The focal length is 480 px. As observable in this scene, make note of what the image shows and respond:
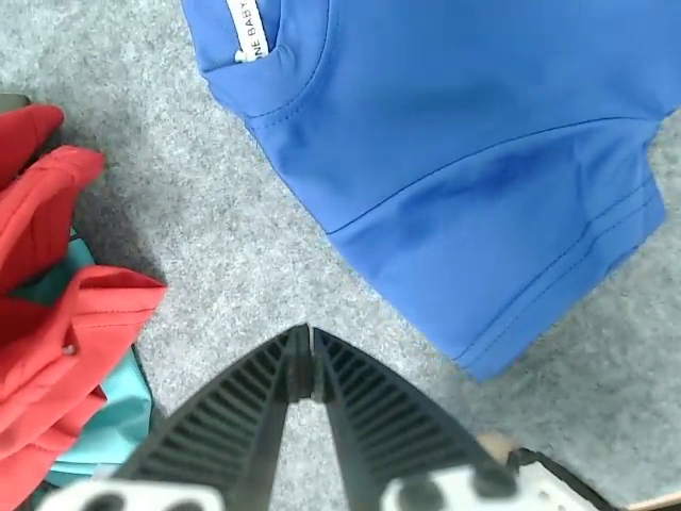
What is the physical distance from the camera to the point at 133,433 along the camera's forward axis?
0.234 metres

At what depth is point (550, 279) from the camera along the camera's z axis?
21.1 centimetres

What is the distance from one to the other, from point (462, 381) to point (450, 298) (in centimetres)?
4.4

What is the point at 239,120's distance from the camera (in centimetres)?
21.8

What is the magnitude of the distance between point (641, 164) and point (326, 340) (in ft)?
0.536

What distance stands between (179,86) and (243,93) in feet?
0.126

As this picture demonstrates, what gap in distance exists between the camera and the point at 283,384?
0.374 ft

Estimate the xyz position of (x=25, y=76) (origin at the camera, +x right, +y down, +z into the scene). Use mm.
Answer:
(-146, -84, 224)

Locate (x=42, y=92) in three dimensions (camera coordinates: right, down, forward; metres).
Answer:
(-0.138, -0.077, 0.224)

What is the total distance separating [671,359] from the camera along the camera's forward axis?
0.218 metres

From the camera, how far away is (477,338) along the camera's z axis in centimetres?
21.9

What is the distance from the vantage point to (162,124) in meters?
0.222

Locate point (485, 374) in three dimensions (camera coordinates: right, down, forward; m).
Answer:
(0.069, 0.055, 0.225)

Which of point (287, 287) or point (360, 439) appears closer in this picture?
point (360, 439)

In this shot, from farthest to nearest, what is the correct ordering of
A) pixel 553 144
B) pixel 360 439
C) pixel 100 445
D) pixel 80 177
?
1. pixel 100 445
2. pixel 553 144
3. pixel 80 177
4. pixel 360 439

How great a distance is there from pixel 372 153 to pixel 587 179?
9.2 cm

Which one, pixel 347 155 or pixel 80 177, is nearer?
pixel 80 177

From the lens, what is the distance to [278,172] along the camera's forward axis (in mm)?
212

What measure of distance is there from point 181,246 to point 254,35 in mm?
101

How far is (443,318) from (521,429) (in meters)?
0.069

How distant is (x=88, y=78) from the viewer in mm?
221

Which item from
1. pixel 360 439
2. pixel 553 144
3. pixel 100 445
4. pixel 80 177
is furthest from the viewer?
pixel 100 445

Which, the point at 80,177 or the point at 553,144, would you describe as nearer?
the point at 80,177
